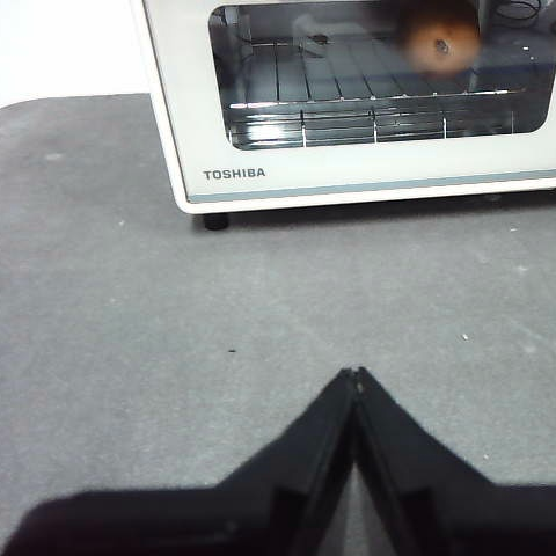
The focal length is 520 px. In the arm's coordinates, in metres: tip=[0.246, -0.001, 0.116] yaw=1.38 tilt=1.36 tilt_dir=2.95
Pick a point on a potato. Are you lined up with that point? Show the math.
Potato: pixel (439, 43)
Where the gripper would land, going straight down: below the picture
Offset right in the picture ≈ 0.056 m
Offset up in the picture ≈ 0.277 m
Picture right, in the arm's axes = (cos(yaw), sin(yaw)) = (cos(1.38), sin(1.38)) = (0.190, 0.982)
Picture up, in the arm's axes = (-sin(yaw), cos(yaw)) = (-0.982, 0.190)
Move = offset right × picture right + offset up × picture up = 0.056 × (0.190, 0.982) + 0.277 × (-0.982, 0.190) = (-0.261, 0.108) m
Target = tip + move = (0.246, -0.001) + (-0.261, 0.108) = (-0.015, 0.107) m
Length of the move = √((-0.261)² + 0.108²) = 0.282 m
Lined up (within 0.02 m)? 0.282 ≥ 0.02, so no
